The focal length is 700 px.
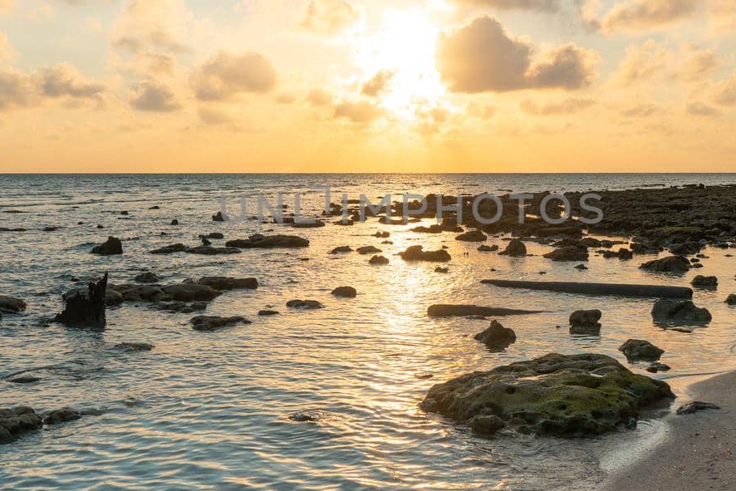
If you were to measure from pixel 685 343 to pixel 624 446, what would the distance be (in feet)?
22.6

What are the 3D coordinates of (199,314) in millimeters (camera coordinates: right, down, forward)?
(-4848, 1975, 20909)

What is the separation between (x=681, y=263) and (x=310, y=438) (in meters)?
20.7

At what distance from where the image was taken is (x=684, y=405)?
10.5 metres

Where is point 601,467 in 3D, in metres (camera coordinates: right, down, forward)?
(2.88, 2.71, 8.65)

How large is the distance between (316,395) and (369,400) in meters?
0.98

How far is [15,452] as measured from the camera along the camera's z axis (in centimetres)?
1015

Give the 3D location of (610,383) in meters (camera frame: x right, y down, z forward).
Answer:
(3.77, 2.14, 10.88)

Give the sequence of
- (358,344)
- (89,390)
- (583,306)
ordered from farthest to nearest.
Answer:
1. (583,306)
2. (358,344)
3. (89,390)

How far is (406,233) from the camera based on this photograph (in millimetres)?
50298

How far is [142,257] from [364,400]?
88.1 feet

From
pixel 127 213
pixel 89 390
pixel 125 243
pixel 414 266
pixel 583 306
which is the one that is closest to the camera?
pixel 89 390

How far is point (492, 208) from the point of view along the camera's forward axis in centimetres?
6954

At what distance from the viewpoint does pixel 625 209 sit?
54.5m

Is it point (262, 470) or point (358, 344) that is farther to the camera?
point (358, 344)

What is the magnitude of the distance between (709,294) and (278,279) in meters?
15.8

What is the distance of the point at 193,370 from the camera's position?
573 inches

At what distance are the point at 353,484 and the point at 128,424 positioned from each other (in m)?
4.40

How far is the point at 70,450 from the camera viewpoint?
33.1ft

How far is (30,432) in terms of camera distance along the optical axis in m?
11.0

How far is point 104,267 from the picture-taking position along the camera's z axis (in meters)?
32.5

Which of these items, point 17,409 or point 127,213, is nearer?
point 17,409

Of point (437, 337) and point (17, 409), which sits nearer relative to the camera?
point (17, 409)
